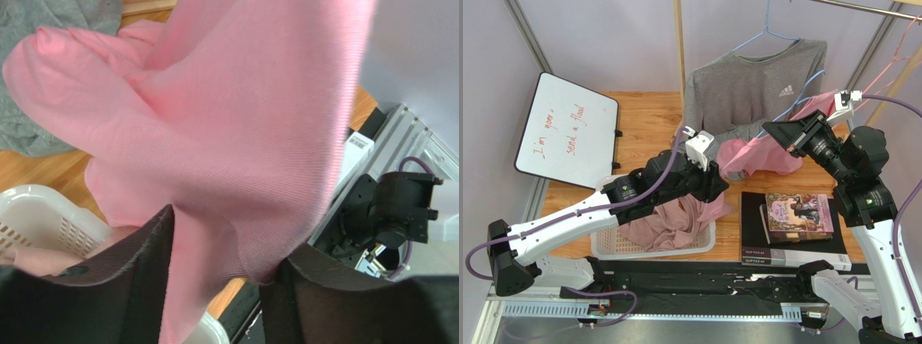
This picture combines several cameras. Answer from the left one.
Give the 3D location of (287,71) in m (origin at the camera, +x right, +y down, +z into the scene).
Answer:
(0.019, -0.032, 0.101)

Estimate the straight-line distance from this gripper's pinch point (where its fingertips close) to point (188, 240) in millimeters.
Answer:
18

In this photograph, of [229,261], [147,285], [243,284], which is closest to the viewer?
[147,285]

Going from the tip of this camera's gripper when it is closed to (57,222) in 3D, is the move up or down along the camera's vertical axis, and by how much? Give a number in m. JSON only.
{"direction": "down", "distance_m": 0.030}

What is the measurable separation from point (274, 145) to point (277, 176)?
11 millimetres

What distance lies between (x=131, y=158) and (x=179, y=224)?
43 millimetres

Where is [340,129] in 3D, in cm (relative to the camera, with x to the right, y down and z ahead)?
(3.2, -1.2, 9.0)

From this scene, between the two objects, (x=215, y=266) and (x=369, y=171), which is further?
(x=369, y=171)

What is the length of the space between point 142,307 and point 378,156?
1.927 ft

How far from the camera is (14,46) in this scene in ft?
1.08

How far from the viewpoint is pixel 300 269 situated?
78 mm

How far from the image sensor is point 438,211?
1.178 ft

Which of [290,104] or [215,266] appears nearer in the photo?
[290,104]

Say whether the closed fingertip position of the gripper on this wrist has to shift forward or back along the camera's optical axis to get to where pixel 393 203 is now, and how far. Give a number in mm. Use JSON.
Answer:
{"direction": "forward", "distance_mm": 237}

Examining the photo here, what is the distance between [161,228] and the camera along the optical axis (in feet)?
0.37

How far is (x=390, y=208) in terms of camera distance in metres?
0.38

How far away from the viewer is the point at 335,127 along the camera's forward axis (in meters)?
0.09

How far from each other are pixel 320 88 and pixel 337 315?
0.06 m

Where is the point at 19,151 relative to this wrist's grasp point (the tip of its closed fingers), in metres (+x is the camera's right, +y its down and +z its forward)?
(-0.239, -0.045, 0.202)

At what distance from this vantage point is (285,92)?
10.2 cm

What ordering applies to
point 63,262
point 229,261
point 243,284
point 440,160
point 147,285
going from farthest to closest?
point 440,160
point 243,284
point 63,262
point 229,261
point 147,285

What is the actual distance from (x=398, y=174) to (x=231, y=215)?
356mm

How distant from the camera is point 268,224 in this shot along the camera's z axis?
0.11 meters

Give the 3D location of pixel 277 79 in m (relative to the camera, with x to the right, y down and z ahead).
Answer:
(0.016, -0.031, 0.105)

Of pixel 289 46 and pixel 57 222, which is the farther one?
pixel 57 222

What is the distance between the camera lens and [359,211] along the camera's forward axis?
0.47m
